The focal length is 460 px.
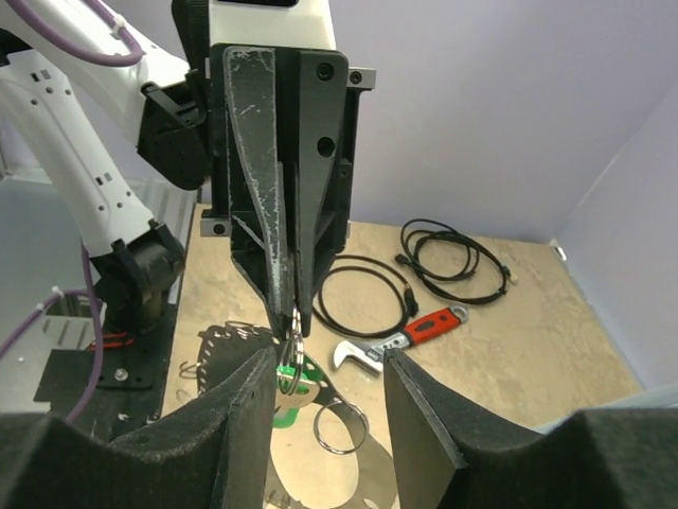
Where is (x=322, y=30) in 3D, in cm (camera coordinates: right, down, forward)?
(-0.8, -10.3, 21.3)

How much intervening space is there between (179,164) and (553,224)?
848mm

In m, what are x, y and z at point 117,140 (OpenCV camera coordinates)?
(-0.351, -0.180, 0.724)

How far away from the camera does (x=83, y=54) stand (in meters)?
0.335

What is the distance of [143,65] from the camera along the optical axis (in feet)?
1.110

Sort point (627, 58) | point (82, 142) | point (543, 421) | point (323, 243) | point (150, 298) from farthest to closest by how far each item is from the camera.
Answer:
point (627, 58) > point (543, 421) > point (150, 298) > point (82, 142) > point (323, 243)

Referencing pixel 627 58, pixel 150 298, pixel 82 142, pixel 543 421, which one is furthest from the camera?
pixel 627 58

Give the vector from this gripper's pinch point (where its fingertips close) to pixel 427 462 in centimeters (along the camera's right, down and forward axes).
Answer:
(1.7, 0.5, -7.6)

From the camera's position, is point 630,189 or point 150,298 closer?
point 150,298

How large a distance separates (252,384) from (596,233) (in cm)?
94.0

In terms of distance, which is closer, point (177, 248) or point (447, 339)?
point (177, 248)

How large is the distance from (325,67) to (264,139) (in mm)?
43

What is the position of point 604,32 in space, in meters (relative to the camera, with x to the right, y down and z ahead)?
(0.403, -0.337, 0.697)

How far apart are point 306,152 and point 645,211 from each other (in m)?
0.800

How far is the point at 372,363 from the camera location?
615 mm

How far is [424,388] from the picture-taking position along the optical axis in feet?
0.315

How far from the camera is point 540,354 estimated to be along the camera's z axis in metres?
0.721

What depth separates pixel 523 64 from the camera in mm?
715

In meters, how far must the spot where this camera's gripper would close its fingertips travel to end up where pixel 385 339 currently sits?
0.527

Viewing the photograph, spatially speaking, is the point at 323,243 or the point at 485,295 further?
the point at 485,295

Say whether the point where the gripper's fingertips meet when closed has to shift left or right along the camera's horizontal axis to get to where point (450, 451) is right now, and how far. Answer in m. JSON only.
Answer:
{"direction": "right", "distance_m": 0.017}

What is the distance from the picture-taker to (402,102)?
2.401ft

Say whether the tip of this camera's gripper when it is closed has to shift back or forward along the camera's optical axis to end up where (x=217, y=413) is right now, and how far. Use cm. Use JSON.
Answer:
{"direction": "back", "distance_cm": 6.5}

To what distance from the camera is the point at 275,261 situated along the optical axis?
0.593 ft

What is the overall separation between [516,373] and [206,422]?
2.252ft

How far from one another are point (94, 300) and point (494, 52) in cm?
64.3

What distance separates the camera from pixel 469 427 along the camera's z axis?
7.3 centimetres
